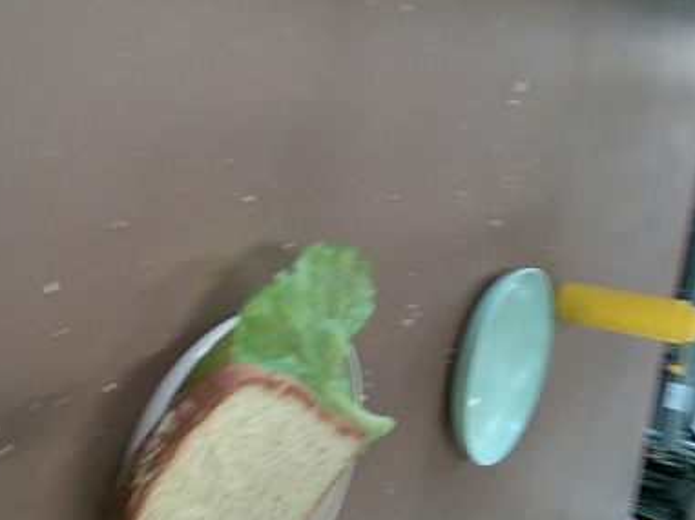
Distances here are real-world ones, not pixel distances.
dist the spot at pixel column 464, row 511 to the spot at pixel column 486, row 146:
386 millimetres
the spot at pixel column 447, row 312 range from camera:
630 millimetres
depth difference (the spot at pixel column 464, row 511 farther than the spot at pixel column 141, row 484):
448 millimetres
